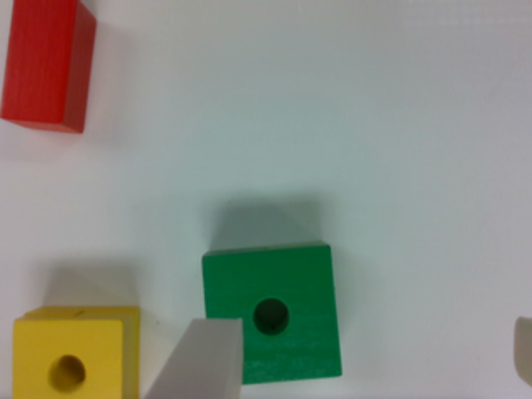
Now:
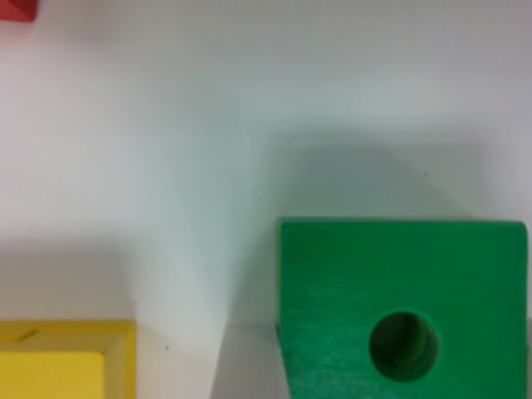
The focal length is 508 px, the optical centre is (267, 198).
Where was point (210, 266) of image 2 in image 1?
[182, 275]
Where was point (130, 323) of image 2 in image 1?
[136, 307]
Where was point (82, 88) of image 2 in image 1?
[109, 172]
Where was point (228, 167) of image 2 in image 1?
[193, 217]
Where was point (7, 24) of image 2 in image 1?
[66, 135]
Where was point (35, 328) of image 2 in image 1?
[83, 310]
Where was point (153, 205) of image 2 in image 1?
[150, 239]
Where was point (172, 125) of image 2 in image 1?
[161, 193]
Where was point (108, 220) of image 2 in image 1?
[124, 248]
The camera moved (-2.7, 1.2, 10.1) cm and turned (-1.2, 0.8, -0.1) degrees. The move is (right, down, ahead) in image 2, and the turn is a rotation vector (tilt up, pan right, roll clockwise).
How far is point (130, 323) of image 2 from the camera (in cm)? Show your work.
Match in image 1: (136, 307)
Lens distortion: small
Corrected for the turn = (136, 307) rotated by (1.2, -0.8, 0.1) degrees = (129, 296)
Disparity in y = 296 − 323 = -27 px
Pixels from centre = 296 − 198 = 98 px
Depth = (focal length × move down − pixels from centre × move ahead) ÷ disparity = (508 × 1.2 − 98 × 10.1) ÷ (-27) = (609.6 − 989.8) ÷ (-27) = -380.2 ÷ (-27) = 14.1 cm
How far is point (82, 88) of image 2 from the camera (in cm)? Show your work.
Match in image 1: (109, 172)
Lens distortion: small
Corrected for the turn = (109, 172) rotated by (1.2, -0.8, 0.1) degrees = (101, 161)
Disparity in y = 161 − 88 = 73 px
Pixels from centre = 161 − 198 = -37 px
Depth = (focal length × move down − pixels from centre × move ahead) ÷ disparity = (508 × 1.2 − (-37) × 10.1) ÷ 73 = (609.6 − (-373.7)) ÷ 73 = 983.3 ÷ 73 = 13.5 cm
